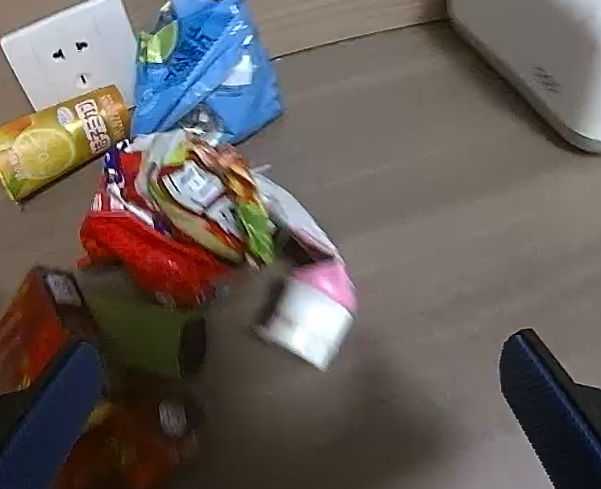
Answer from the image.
Q1. How much greater is the camera distance to the spot at (285, 40) than to the spot at (389, 356)? Round it. Answer in a sentence.
A1. I'd say 5 inches.

Q2. Which is nearer to the camera, would you say: the spot at (528, 46) or the spot at (96, 70)? Answer in a sentence.
A2. The spot at (528, 46) is closest.

Q3. How far does the spot at (210, 449) sit from the spot at (389, 356)? Round it. Tell me briefly.
A3. About 3 inches apart.

Q4. Distance between the spot at (285, 40) and the spot at (528, 46) please
Round it. Tell me briefly.
A4. Around 7 inches.

